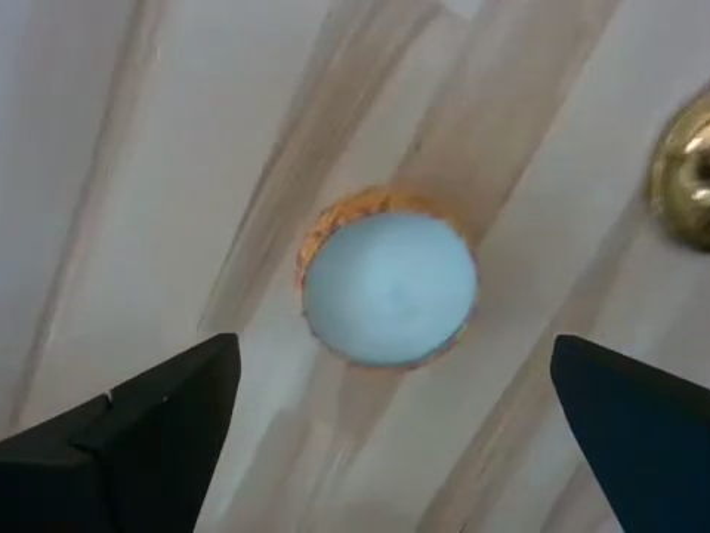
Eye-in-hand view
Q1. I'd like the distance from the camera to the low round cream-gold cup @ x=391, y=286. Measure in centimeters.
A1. 15.9 cm

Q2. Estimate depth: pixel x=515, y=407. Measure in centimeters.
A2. 21.7 cm

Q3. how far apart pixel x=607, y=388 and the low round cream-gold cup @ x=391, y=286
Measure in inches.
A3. 3.2 in

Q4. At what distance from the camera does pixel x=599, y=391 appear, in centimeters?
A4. 8.8 cm

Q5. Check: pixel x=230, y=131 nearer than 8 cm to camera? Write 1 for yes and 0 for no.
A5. 0

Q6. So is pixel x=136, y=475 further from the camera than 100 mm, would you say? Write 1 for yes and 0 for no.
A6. 0

